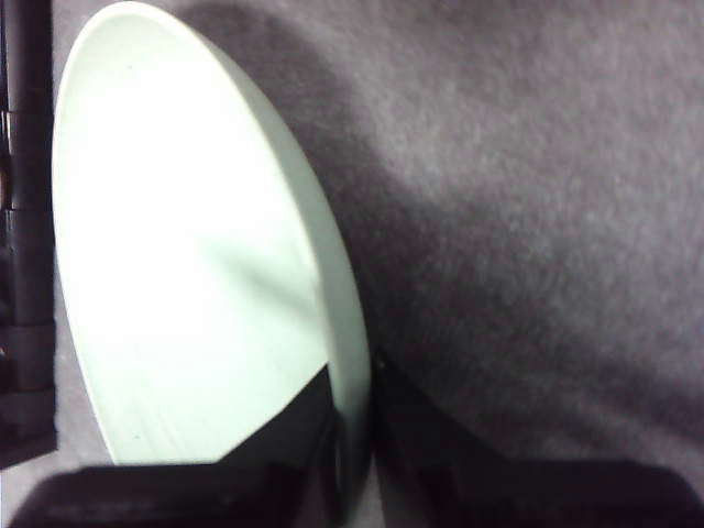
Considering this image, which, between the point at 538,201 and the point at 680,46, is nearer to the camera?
the point at 680,46

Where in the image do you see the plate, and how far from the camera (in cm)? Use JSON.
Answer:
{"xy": [187, 275], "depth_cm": 20.2}

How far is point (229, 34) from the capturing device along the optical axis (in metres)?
0.17

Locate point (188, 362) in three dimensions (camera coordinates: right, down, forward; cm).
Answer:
(-7.2, 4.1, 21.0)

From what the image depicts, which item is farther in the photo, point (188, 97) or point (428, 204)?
point (188, 97)

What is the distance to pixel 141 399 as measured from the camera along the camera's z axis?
227mm

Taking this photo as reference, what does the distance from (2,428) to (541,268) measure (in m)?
0.36

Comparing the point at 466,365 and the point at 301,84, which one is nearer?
the point at 466,365

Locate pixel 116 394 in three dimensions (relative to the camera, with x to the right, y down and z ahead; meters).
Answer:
(-0.113, 0.060, 0.232)

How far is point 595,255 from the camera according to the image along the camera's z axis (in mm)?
110

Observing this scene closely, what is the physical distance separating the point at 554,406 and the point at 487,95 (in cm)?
7.6

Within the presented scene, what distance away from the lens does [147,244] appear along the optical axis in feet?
0.70

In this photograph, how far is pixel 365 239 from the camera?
14.9 centimetres

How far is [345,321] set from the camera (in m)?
0.10

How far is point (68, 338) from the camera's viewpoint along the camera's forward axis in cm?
30.8

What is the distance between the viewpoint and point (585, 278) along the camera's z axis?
0.365 feet

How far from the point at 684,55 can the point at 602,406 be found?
74 mm

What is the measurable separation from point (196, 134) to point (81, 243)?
0.319 ft
